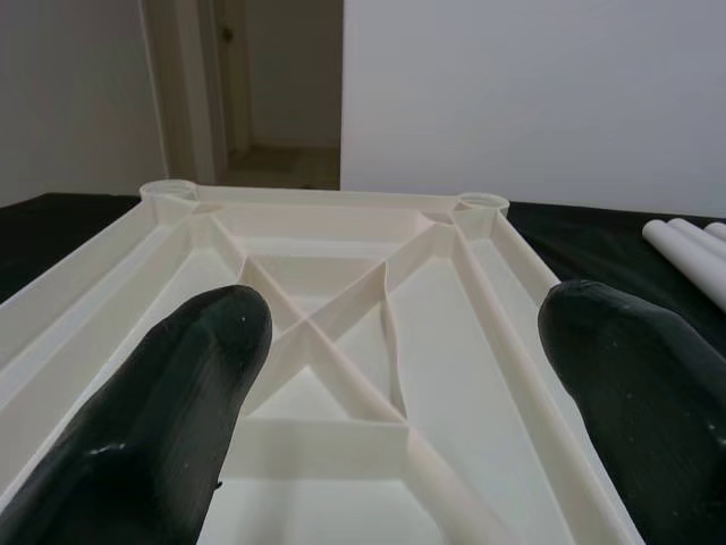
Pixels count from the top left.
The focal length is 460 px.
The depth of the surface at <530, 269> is 342 millimetres.
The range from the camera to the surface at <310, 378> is 242 millimetres.
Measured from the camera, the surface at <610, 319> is 77 millimetres away.
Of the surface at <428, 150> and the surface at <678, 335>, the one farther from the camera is the surface at <428, 150>.
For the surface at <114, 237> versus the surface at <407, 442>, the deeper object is the surface at <114, 237>.
